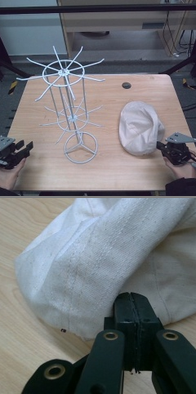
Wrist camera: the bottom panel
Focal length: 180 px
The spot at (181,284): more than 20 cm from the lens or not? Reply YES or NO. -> NO.
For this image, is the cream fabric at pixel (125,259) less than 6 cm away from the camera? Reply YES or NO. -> NO.
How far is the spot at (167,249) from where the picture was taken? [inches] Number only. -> 4.3
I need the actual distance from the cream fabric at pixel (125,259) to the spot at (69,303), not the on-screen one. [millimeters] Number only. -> 41
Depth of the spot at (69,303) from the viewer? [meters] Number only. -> 0.106
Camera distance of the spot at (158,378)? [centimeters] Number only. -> 6.8
